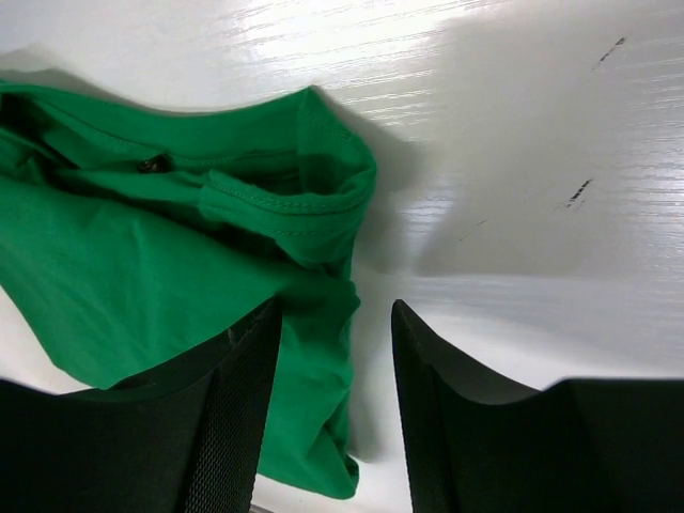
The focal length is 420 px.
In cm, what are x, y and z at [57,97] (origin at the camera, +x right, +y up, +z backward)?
(-11.6, 6.2, -16.4)

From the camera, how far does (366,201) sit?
0.130 metres

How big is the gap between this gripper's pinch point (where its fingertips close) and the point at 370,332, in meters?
0.043

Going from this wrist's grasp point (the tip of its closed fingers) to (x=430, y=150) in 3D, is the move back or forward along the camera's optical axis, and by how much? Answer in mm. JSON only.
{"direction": "back", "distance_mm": 24}

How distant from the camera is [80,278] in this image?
181mm

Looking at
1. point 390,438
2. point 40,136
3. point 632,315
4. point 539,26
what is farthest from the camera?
point 390,438

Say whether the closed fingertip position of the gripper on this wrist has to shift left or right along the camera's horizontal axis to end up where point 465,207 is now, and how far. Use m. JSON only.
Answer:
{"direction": "right", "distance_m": 0.042}

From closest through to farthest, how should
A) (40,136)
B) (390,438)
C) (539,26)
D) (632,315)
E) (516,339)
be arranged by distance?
(539,26) < (632,315) < (516,339) < (40,136) < (390,438)

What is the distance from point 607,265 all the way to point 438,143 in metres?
0.062

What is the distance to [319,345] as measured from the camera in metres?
0.154

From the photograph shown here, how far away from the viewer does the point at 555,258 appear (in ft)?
0.424

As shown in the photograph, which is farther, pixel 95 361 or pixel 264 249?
pixel 95 361

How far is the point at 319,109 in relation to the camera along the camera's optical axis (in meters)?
0.128

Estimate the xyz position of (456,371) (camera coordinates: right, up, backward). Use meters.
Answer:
(0.021, -0.024, -0.084)

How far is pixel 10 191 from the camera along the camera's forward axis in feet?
0.581

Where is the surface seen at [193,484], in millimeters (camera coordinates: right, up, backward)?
(-27, -39, -70)

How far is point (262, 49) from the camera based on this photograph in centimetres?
12.7

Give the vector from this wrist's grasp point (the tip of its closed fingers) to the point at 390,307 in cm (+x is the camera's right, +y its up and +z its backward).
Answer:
(2.2, -0.3, -2.2)

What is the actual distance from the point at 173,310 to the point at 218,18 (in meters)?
0.110

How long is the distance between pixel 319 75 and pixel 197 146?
0.056m

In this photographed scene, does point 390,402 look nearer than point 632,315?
No

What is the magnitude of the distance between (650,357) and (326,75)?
0.138 m

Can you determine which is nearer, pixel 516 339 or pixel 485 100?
pixel 485 100

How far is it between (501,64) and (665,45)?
0.034m

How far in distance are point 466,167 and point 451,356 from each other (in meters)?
0.058

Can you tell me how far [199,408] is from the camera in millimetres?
71

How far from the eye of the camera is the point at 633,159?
10.5 cm
